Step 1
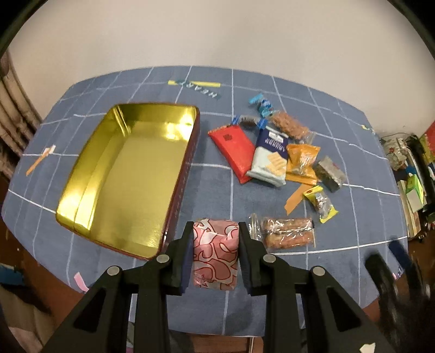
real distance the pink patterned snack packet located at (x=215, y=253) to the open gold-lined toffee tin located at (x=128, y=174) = 0.209 meters
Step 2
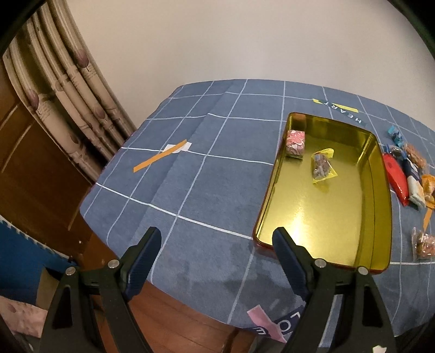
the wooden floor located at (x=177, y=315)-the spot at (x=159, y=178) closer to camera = The spot at (x=159, y=178)
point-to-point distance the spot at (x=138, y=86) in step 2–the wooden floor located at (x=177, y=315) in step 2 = 1.124 meters
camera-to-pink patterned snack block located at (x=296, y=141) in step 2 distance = 0.243 meters
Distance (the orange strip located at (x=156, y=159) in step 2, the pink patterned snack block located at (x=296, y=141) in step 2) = 0.274 meters
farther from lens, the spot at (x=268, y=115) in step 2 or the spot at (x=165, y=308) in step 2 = The spot at (x=165, y=308) in step 2
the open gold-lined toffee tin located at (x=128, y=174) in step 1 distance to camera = 0.241 meters
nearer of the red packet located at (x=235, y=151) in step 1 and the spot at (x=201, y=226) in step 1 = The spot at (x=201, y=226) in step 1
